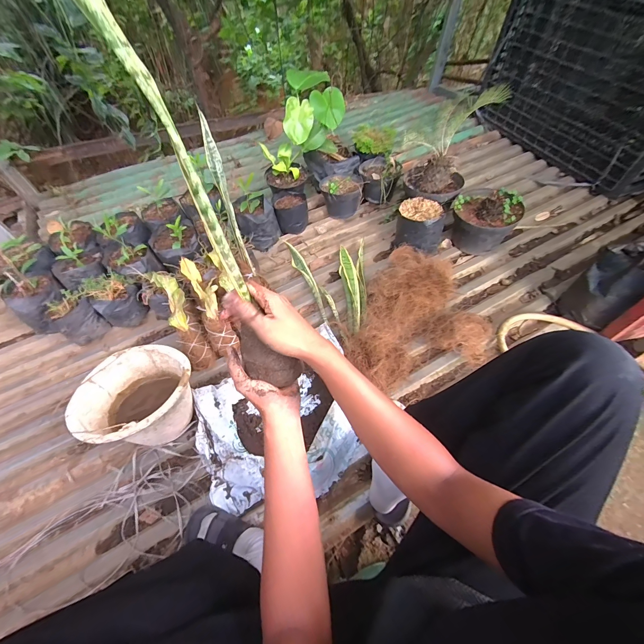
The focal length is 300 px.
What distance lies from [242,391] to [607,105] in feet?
5.10

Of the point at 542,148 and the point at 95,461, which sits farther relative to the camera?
the point at 542,148

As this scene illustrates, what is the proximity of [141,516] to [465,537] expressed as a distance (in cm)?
67.4

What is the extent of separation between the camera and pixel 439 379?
82.1 cm

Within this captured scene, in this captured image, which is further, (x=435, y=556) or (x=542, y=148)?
(x=542, y=148)

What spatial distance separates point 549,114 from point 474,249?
0.76m

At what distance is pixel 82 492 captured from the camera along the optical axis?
27.98 inches

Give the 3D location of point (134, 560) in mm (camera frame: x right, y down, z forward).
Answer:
(-392, 498, 623)

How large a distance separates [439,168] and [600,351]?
2.861ft

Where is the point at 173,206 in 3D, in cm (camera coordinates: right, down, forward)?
(-53.8, -41.7, 108.1)

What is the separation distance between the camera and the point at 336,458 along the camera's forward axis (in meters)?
0.68

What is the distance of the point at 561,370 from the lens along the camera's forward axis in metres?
0.34

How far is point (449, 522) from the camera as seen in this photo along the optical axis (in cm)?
35.2

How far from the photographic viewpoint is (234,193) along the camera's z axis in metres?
1.33

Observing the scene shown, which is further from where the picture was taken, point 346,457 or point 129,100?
point 129,100

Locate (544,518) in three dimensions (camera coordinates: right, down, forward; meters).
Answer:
(0.201, 0.178, 0.270)

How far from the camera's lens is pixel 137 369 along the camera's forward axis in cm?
75.3

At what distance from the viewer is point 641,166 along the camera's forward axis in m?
1.08

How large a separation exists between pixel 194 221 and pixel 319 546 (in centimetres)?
101.3

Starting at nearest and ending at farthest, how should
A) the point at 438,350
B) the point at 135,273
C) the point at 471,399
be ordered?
the point at 471,399
the point at 438,350
the point at 135,273

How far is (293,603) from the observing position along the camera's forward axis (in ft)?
1.06

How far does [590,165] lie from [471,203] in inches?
23.47

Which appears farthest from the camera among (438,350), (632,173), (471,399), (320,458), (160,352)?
(632,173)
